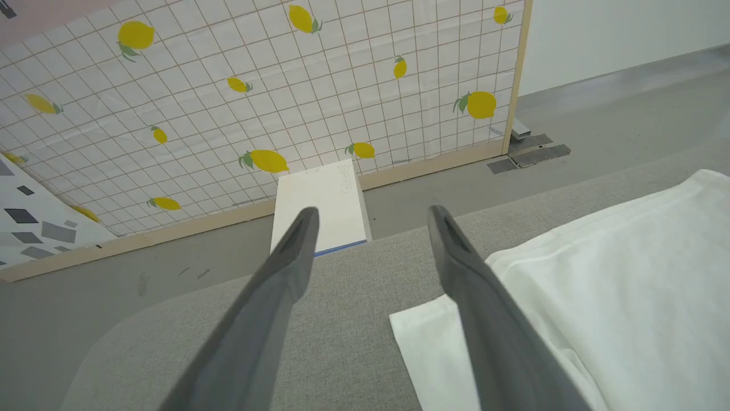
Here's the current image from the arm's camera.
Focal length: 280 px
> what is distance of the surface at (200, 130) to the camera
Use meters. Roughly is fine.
About 0.69 m.
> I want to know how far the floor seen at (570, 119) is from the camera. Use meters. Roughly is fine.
About 0.95 m.
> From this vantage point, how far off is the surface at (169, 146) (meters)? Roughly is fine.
About 0.70 m.
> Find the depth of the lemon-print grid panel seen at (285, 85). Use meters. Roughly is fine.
About 0.64 m.
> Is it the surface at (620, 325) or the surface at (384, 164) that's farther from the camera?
The surface at (384, 164).
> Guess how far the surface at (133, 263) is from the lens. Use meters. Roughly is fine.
About 0.92 m.
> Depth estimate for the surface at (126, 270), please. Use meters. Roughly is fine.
About 0.91 m.
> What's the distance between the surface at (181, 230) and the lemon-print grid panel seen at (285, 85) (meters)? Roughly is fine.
About 0.62 m.
